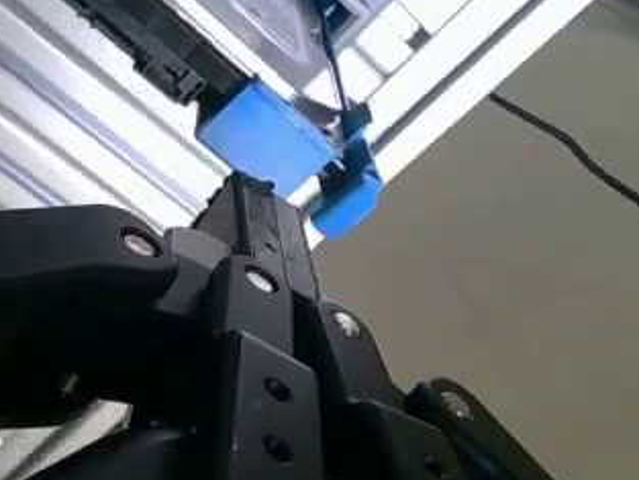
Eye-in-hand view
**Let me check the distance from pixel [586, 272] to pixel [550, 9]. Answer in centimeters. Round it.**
Around 114 centimeters, point to point.

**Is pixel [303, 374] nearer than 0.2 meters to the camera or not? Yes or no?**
Yes.

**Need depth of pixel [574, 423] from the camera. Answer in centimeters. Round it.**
It's about 160 centimeters away.

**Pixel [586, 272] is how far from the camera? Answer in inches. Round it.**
Around 55 inches.

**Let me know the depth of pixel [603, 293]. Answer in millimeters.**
About 1435 millimeters from the camera.

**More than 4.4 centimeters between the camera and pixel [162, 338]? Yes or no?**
Yes.

